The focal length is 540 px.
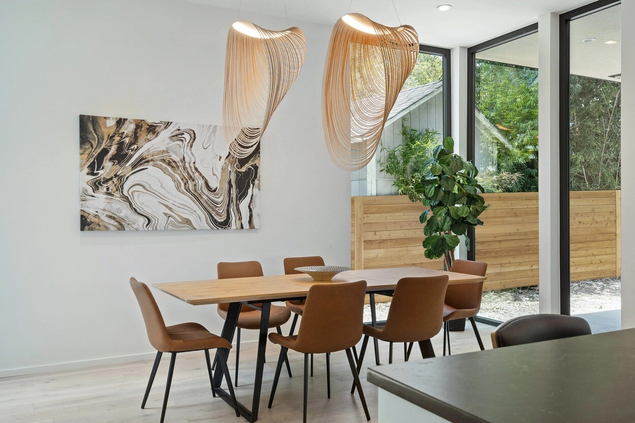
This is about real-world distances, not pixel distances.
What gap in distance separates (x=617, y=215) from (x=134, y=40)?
4.39 metres

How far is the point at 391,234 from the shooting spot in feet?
19.4

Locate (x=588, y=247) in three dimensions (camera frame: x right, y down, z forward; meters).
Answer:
(2.48, 0.33, 4.94)

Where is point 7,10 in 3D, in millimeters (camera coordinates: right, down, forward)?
(-2388, -1551, 4156)

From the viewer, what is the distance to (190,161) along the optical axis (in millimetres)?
4785

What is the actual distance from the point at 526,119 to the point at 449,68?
1265mm

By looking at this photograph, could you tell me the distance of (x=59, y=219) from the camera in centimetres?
432

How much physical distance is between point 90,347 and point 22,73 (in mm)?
2244

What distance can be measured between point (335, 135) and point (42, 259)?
259 cm

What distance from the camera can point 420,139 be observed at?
6.16 m

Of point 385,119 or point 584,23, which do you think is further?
point 584,23

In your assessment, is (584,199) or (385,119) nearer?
(385,119)

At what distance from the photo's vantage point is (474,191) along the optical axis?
5.29 metres

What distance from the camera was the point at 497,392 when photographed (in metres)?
1.12

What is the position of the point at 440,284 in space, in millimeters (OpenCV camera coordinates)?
(780, 463, 3412)

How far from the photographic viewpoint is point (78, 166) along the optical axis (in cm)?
439

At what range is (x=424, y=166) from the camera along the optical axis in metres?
5.61

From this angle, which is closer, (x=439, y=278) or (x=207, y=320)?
(x=439, y=278)

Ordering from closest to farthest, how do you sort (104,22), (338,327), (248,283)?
(338,327) < (248,283) < (104,22)

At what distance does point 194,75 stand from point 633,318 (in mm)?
4174

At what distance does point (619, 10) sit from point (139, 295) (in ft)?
14.8

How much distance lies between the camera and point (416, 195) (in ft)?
19.6

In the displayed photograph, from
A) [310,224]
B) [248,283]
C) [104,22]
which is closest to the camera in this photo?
[248,283]
